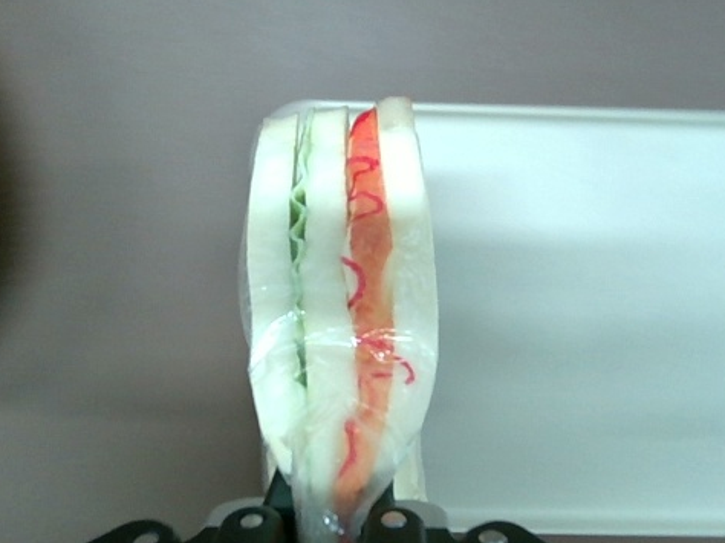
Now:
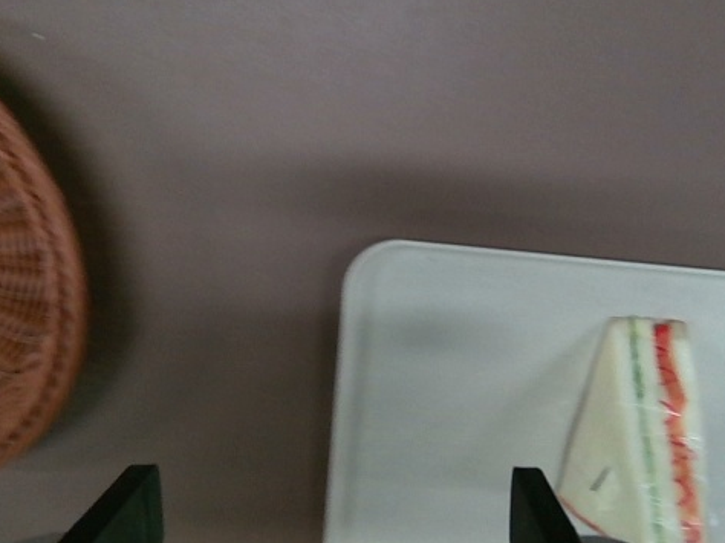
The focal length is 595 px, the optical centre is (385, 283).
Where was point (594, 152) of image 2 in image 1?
out of view
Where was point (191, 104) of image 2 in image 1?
out of view
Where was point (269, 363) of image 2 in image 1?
[186, 268]
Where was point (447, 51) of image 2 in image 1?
out of view
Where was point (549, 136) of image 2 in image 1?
out of view
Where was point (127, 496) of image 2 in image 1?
on the gripper
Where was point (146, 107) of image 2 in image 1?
out of view
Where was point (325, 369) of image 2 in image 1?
hidden
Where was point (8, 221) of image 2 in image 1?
out of view
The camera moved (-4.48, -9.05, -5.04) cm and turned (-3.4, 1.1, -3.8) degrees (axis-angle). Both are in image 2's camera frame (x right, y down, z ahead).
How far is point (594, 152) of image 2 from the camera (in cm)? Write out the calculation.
Same point in image 1: out of view, so can't triangulate
Depth by eye: about 35.0 cm
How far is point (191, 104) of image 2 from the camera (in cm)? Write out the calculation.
Same point in image 1: out of view, so can't triangulate
Depth by eye: about 34.0 cm
